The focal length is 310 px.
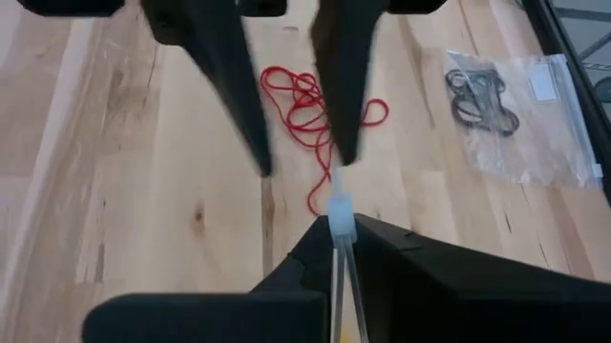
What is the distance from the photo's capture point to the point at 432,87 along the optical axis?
33.8 cm

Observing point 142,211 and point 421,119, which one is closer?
point 142,211

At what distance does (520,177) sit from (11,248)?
17.42 inches

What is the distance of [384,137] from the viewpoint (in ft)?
1.001

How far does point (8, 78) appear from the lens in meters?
0.265

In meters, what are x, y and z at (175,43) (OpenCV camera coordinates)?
(-0.054, -0.054, 0.126)

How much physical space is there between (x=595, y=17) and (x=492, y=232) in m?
2.173

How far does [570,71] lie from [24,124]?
1.834 feet

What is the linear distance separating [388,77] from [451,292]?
318 mm

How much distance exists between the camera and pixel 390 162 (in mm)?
296

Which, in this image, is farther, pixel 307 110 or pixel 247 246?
pixel 307 110

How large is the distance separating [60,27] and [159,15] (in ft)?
0.880

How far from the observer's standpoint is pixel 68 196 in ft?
0.783

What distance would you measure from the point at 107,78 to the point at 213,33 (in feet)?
0.809

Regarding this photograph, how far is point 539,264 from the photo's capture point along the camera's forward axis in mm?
283

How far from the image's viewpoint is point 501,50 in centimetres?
37.8

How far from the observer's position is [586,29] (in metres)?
1.631

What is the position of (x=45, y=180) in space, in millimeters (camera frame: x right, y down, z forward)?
(-205, 5, 240)

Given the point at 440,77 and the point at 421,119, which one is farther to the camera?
the point at 440,77

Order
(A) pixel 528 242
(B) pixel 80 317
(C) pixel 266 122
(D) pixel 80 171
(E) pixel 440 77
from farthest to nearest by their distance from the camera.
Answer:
(E) pixel 440 77 > (A) pixel 528 242 > (D) pixel 80 171 > (B) pixel 80 317 > (C) pixel 266 122

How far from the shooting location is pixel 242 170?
27.0 cm

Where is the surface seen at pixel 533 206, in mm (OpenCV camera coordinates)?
(225, 33, 305)

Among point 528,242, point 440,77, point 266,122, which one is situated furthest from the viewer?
point 440,77
